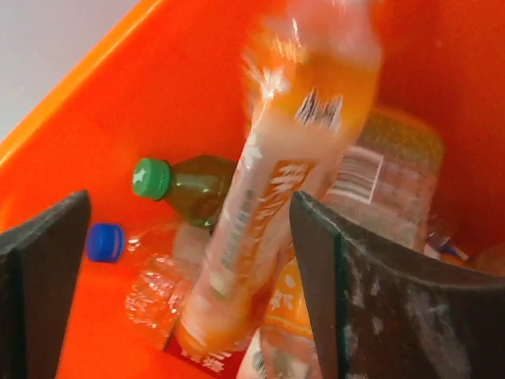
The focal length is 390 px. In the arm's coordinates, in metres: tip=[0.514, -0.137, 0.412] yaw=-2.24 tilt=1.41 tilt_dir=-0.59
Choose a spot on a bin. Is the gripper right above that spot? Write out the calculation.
Bin: pixel (155, 91)
Going straight down, the gripper lands at: (244, 237)
Error right in the picture ≈ -0.060 m
Error up in the picture ≈ 0.112 m
Picture right, in the arm's axes = (cos(yaw), sin(yaw)) = (cos(-2.24), sin(-2.24)) = (-0.620, -0.784)
Picture up, in the arm's axes = (-sin(yaw), cos(yaw)) = (0.784, -0.620)
Move = error right × picture right + error up × picture up = -0.060 × (-0.620, -0.784) + 0.112 × (0.784, -0.620) = (0.125, -0.022) m
Target = tip + move = (0.514, -0.137) + (0.125, -0.022) = (0.639, -0.159) m
Distance to move = √(0.125² + (-0.022)²) = 0.127 m
Lined up (within 0.02 m)? 0.127 ≥ 0.02, so no
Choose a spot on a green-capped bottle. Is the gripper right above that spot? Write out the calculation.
Green-capped bottle: pixel (194, 185)
Going straight down, the gripper lands at: (244, 237)
Error right in the picture ≈ -0.063 m
Error up in the picture ≈ 0.067 m
Picture right, in the arm's axes = (cos(yaw), sin(yaw)) = (cos(-2.24), sin(-2.24)) = (-0.620, -0.784)
Picture up, in the arm's axes = (-sin(yaw), cos(yaw)) = (0.784, -0.620)
Move = error right × picture right + error up × picture up = -0.063 × (-0.620, -0.784) + 0.067 × (0.784, -0.620) = (0.092, 0.008) m
Target = tip + move = (0.514, -0.137) + (0.092, 0.008) = (0.606, -0.129) m
Distance to move = √(0.092² + 0.008²) = 0.092 m
Lined up (within 0.02 m)? 0.092 ≥ 0.02, so no
